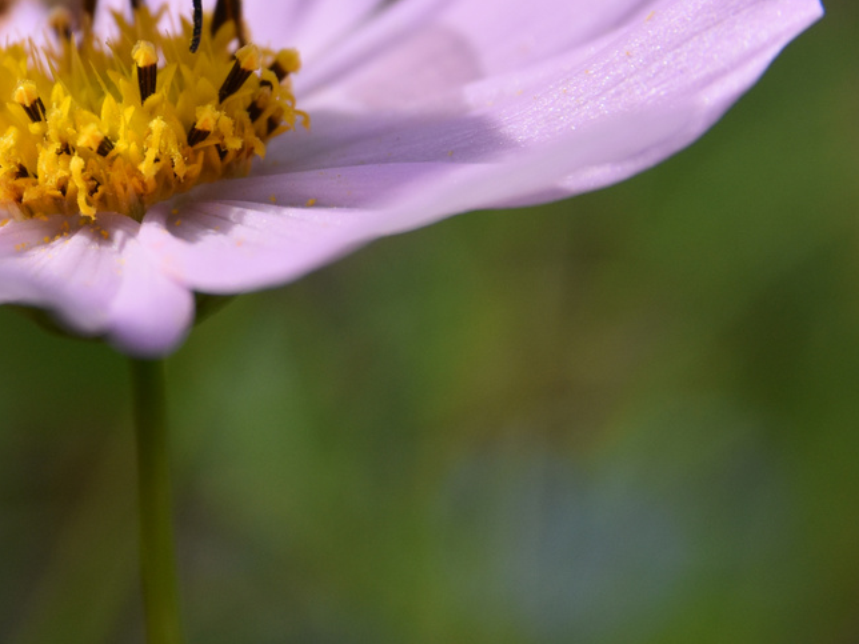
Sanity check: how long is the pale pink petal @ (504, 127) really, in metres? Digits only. 0.028
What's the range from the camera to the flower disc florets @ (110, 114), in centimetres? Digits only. 12.8
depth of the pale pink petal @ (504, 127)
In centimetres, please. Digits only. 12.4
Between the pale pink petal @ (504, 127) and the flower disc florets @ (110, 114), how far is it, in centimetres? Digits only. 1.7
